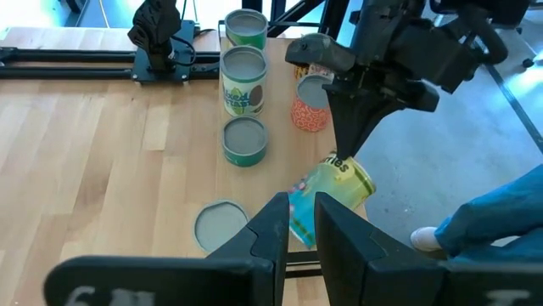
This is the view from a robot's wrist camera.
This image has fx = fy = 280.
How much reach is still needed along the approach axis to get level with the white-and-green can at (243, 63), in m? It's 0.295 m.
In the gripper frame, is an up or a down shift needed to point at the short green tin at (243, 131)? For pointing at the short green tin at (243, 131), the required vertical shift in the gripper's frame is down.
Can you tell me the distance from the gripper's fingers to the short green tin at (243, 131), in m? My estimate: 0.281 m.
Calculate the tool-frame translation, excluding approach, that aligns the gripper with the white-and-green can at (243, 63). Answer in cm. To line the gripper up with the white-and-green can at (243, 63) in its own frame, it should move 5.2 cm left and 4.6 cm up.
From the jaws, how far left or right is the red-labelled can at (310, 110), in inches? Roughly 1.6 in right for the red-labelled can at (310, 110).
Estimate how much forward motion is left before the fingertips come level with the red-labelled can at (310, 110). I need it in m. About 0.289 m.
